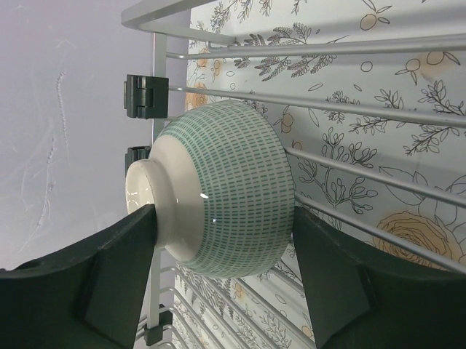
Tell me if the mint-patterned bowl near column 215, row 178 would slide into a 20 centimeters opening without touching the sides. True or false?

True

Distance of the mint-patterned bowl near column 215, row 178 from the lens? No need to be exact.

~13 centimeters

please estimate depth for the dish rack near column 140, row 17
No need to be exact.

~17 centimeters

